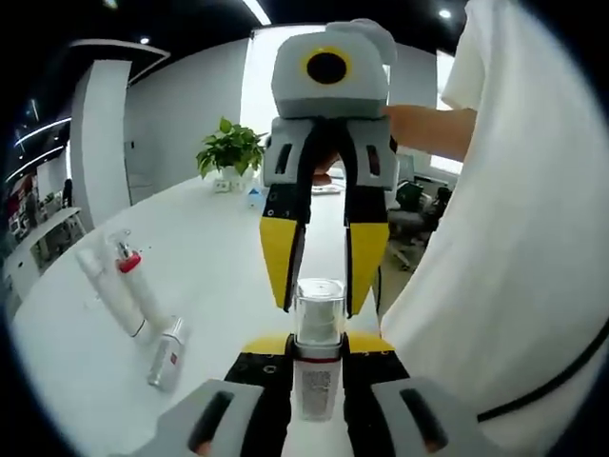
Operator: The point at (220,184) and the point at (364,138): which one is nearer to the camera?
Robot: point at (364,138)
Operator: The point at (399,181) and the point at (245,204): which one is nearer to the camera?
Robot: point at (245,204)
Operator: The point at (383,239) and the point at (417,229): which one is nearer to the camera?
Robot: point at (383,239)
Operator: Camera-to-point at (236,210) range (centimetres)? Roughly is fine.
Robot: 70
